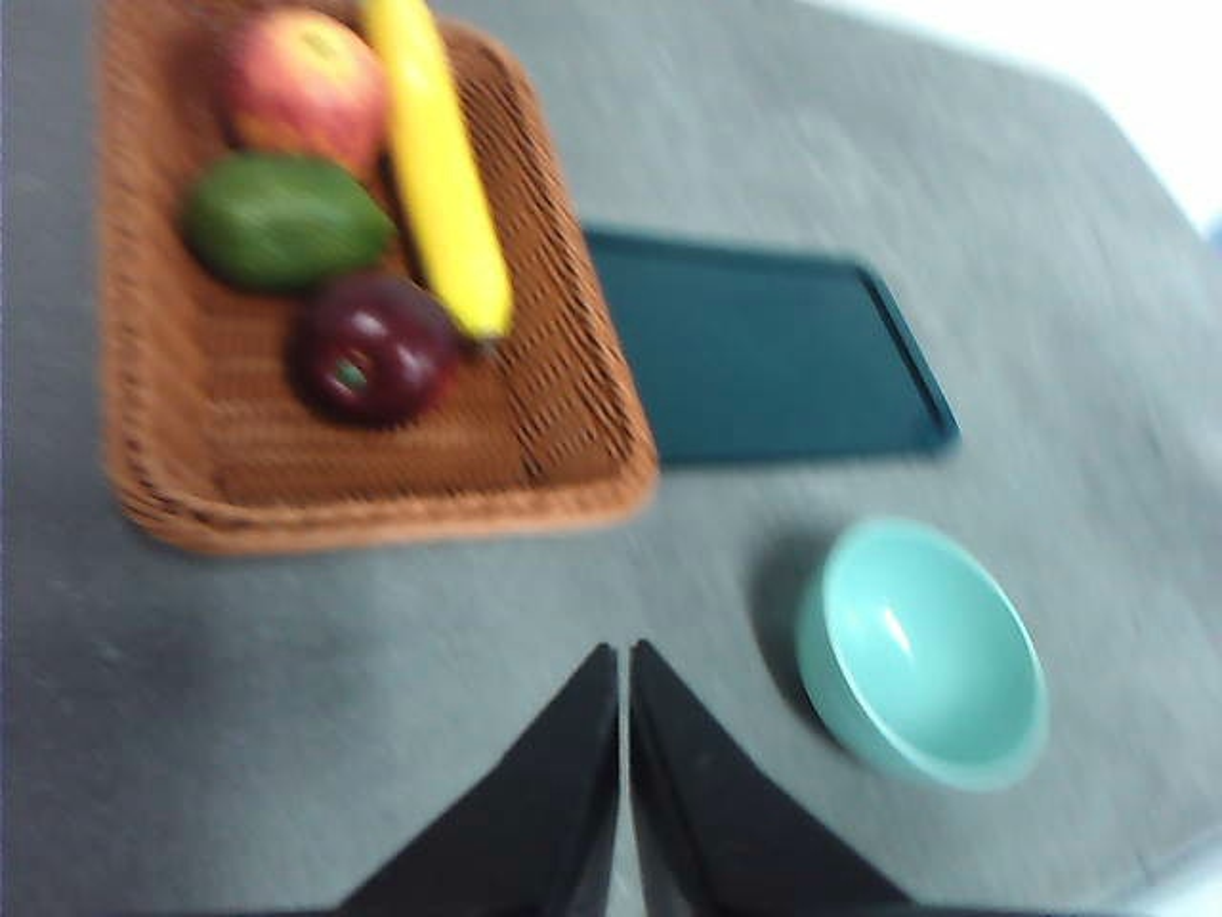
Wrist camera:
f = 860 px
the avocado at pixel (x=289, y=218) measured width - 0.056 metres
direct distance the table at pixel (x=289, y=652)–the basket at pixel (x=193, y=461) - 0.077 metres
